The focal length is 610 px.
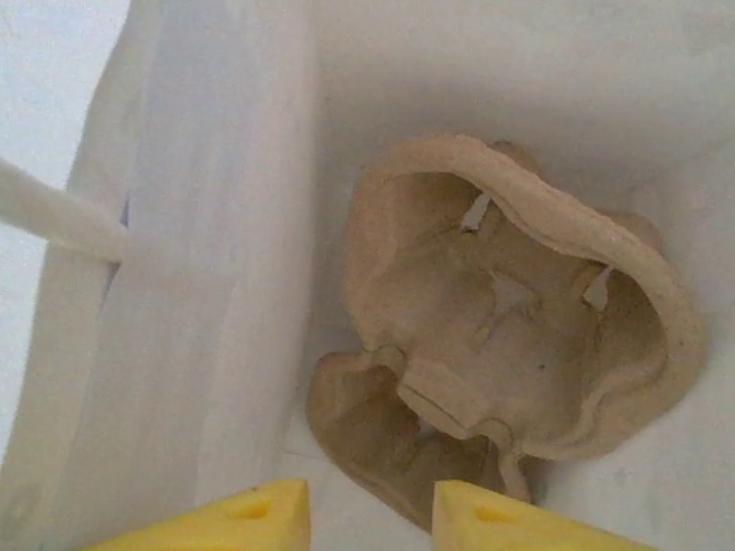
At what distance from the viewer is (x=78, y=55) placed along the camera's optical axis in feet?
1.088

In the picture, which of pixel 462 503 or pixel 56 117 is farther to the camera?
pixel 56 117

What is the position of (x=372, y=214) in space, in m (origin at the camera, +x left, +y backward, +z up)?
(-0.001, -0.183, 0.018)

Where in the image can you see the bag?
(219, 228)

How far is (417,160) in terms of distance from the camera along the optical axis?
0.518ft

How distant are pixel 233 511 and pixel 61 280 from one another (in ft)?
0.120

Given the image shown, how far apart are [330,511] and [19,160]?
0.245 m

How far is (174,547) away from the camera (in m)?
0.070

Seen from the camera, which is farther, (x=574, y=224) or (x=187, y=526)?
(x=574, y=224)

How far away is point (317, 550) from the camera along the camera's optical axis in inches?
11.00

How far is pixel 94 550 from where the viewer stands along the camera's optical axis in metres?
0.067

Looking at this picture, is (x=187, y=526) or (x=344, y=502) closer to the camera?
(x=187, y=526)

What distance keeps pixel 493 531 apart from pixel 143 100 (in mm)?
67

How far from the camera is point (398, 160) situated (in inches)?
6.39

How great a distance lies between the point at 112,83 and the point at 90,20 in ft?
1.010

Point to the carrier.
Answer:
[522,322]

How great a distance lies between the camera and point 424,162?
0.514 ft

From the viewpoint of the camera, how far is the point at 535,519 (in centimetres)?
7.6

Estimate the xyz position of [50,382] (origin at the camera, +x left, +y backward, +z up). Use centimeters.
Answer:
(3.2, -6.1, -1.1)
